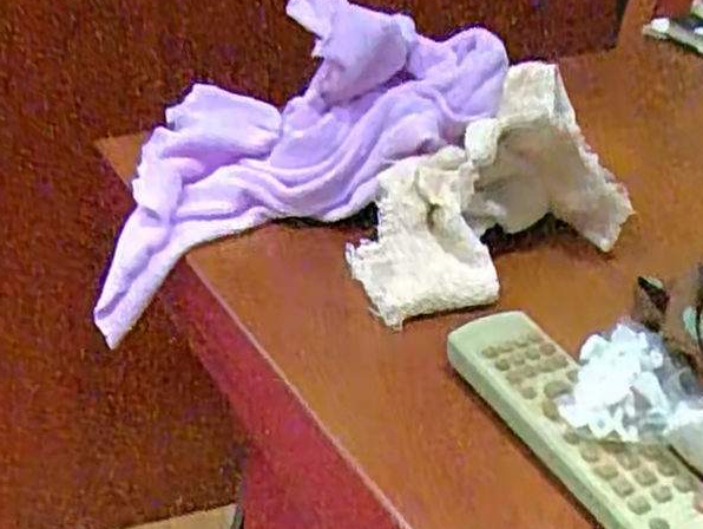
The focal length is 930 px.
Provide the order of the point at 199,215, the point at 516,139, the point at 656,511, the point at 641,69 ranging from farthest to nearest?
the point at 641,69
the point at 199,215
the point at 516,139
the point at 656,511

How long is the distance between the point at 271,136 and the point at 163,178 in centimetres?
5.9

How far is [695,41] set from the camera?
739mm

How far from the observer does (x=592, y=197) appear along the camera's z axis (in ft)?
1.52

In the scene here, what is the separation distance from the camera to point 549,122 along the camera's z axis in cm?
41.6

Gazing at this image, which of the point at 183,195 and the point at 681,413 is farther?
the point at 183,195

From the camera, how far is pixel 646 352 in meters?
0.35

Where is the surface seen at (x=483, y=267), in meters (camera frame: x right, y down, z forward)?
(0.060, 0.001, 0.429)

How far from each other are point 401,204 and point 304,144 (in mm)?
68

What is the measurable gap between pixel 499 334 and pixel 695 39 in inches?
18.10

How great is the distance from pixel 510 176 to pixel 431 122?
0.04m

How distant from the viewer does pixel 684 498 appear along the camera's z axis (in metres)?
0.32

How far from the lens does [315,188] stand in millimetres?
465

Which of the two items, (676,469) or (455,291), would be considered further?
(455,291)

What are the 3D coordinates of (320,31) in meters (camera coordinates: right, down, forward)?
(-0.015, -0.109, 0.434)

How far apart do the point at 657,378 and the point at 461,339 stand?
0.245 feet

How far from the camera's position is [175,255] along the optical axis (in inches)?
17.61

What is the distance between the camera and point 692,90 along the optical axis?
75.0 cm

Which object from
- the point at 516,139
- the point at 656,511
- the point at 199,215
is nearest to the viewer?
the point at 656,511

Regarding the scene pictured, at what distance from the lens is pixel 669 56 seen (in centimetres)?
76.6

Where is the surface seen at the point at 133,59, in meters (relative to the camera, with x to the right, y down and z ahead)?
(-0.123, -0.115, 0.519)

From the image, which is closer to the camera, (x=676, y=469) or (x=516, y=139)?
(x=676, y=469)

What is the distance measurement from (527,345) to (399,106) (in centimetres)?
14.2
